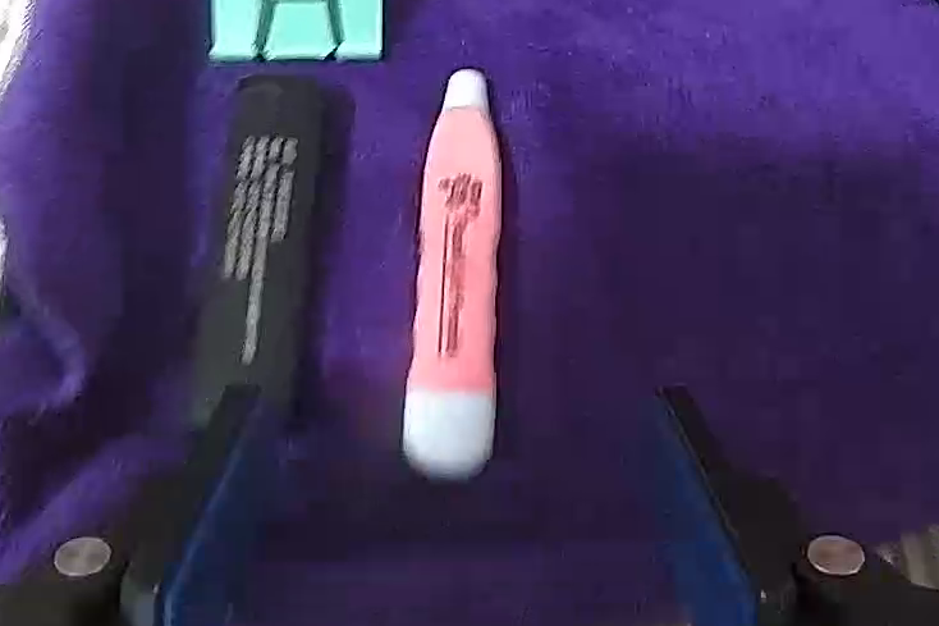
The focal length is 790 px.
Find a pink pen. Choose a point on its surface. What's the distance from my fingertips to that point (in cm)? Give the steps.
Where the fingertips would meet: at (457, 404), depth ≈ 13.1 cm
Pink pen: at (457, 274), depth ≈ 14.9 cm
Forward = object depth − fingertip depth = 14.9 − 13.1 = 1.8 cm
Right of the fingertips ≈ 0.0 cm
Down from the fingertips ≈ -2.1 cm
Straight-line distance = √(forward² + right² + down²) = √(1.8² + 0.0² + (-2.1)²) = 2.8 cm
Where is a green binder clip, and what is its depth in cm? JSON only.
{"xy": [297, 4], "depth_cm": 18.1}
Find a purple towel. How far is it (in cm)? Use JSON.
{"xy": [664, 209], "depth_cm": 17.5}
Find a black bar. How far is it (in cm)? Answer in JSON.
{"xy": [266, 236], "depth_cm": 15.0}
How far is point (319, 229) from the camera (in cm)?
15.8
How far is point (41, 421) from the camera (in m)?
0.107
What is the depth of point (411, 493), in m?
0.136
